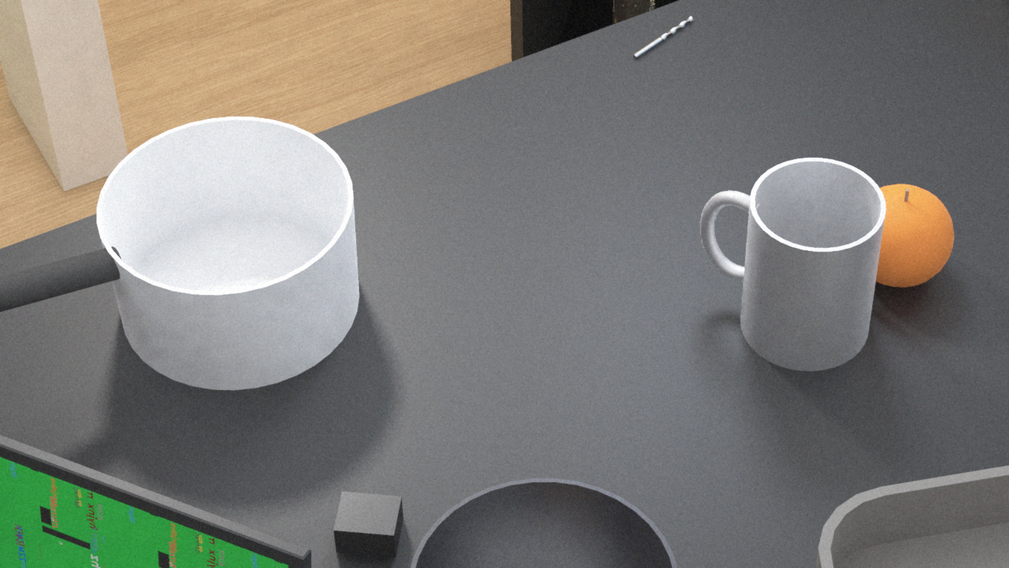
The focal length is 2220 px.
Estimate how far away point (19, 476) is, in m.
1.207
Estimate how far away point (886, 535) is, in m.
1.371
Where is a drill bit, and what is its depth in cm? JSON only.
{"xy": [661, 39], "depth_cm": 171.8}
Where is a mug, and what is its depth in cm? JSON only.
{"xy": [798, 282], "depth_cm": 142.3}
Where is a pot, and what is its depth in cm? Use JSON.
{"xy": [220, 238], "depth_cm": 157.5}
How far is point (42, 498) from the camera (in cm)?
120.9
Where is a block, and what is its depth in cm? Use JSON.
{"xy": [368, 524], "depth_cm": 137.1}
